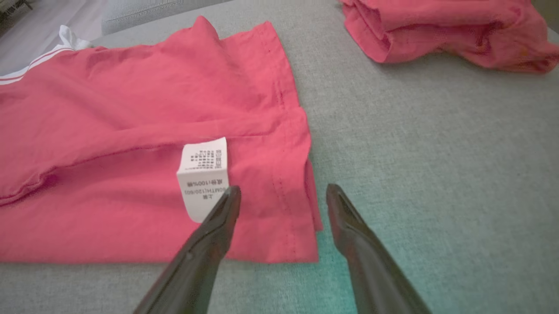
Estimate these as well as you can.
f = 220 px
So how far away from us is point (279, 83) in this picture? From the lens, point (279, 83) is about 16.7 centimetres away.
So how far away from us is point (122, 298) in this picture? From the lens, point (122, 298) is about 12.3 centimetres away.
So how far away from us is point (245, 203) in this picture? From the lens, point (245, 203) is about 12.0 centimetres away.
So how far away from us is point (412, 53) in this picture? From the lens, point (412, 53) is about 16.0 centimetres away.
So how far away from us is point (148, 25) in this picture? From the lens, point (148, 25) is about 29.2 centimetres away.
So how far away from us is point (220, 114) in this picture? From the lens, point (220, 114) is about 16.2 centimetres away.
